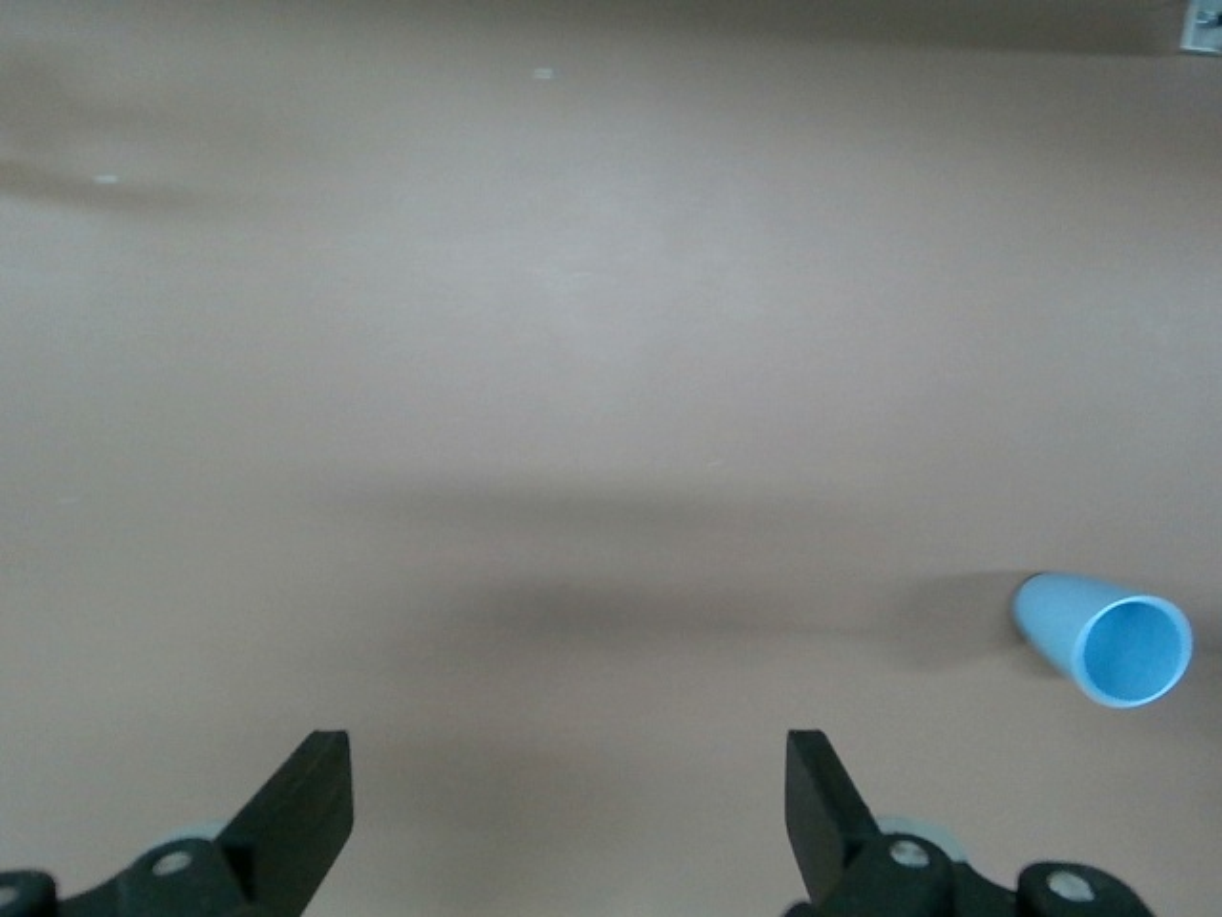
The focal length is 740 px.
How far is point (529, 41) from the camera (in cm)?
51.4
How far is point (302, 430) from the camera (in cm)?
55.8
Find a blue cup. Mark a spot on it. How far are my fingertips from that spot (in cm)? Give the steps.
Where the fingertips would meet: at (570, 746), depth ≈ 16.4 cm
Blue cup: at (1121, 640), depth ≈ 53.8 cm
Forward = object depth - fingertip depth = 53.8 - 16.4 = 37.4 cm
Right of the fingertips ≈ 38.1 cm
Down from the fingertips ≈ 6.6 cm
Straight-line distance = sqrt(forward^2 + right^2 + down^2) = sqrt(37.4^2 + 38.1^2 + 6.6^2) = 53.8 cm
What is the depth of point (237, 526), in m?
0.568
